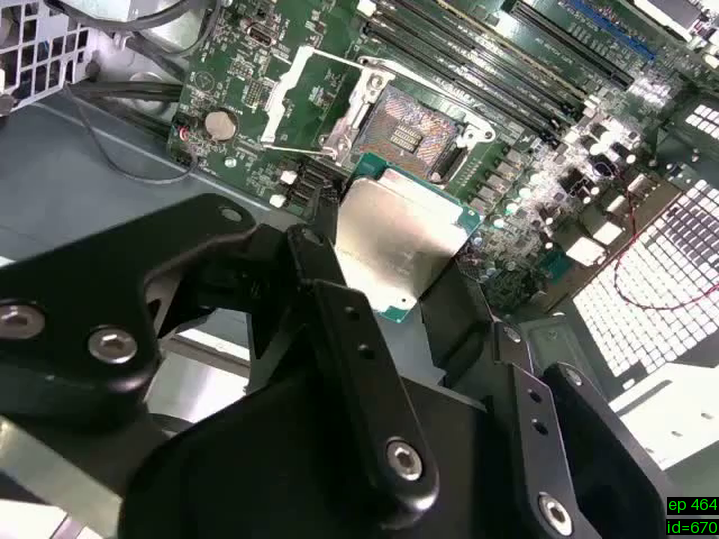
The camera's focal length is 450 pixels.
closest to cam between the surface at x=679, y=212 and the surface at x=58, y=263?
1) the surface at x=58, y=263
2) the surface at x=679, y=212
1
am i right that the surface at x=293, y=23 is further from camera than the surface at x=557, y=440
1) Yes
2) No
1
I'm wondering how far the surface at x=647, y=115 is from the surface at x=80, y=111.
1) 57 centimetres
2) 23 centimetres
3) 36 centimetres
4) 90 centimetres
3
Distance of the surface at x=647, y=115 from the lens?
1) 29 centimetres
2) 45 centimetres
1
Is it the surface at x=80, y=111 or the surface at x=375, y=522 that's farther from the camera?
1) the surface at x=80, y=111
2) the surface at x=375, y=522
1
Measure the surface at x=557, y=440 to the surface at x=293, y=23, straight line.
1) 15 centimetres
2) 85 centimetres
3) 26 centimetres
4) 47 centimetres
3
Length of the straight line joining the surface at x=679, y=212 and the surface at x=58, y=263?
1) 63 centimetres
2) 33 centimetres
2
